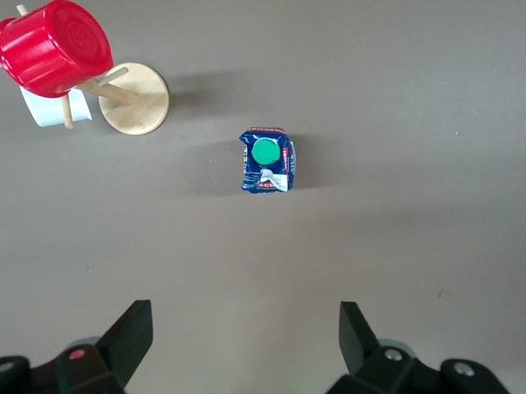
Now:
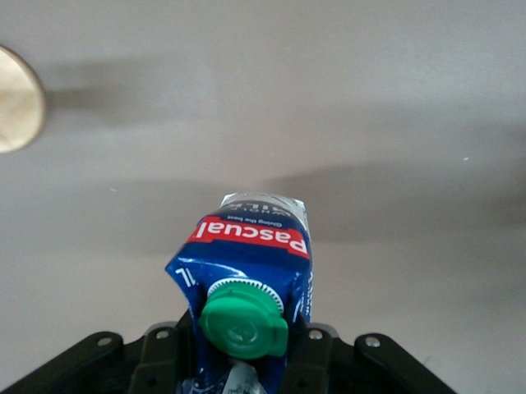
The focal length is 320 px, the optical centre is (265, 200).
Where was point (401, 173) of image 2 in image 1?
[411, 142]
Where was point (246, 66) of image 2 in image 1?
[304, 73]
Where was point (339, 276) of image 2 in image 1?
[371, 221]
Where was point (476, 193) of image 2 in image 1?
[465, 155]
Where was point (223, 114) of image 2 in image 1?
[288, 105]
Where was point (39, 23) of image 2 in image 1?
[171, 51]
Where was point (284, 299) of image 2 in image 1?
moved
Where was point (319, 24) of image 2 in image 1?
[351, 45]
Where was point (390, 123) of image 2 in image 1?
[401, 107]
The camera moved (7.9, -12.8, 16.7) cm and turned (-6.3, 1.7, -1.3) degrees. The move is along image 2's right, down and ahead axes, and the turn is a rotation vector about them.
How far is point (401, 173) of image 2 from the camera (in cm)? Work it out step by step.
In image 1: (411, 142)
Lens distortion: small
Corrected for the turn = (411, 142) rotated by (6.3, -1.7, 1.3) degrees = (405, 109)
Disparity in y = 109 - 173 = -64 px
Pixels from centre = 109 - 200 = -91 px
Depth = (focal length * move down - pixels from centre * move ahead) / disparity = (320 * (-12.8) - (-91) * 16.7) / (-64) = (-4096 - (-1519.7)) / (-64) = -2576.3 / (-64) = 40.3 cm
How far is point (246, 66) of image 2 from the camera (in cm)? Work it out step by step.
In image 1: (304, 73)
Lens distortion: small
Corrected for the turn = (304, 73) rotated by (6.3, -1.7, 1.3) degrees = (300, 32)
Disparity in x = 300 - 246 = 54 px
Pixels from centre = 300 - 265 = 35 px
Depth = (focal length * move right - pixels from centre * move ahead) / disparity = (320 * 7.9 - 35 * 16.7) / 54 = (2528 - 584.5) / 54 = 1943.5 / 54 = 36.0 cm
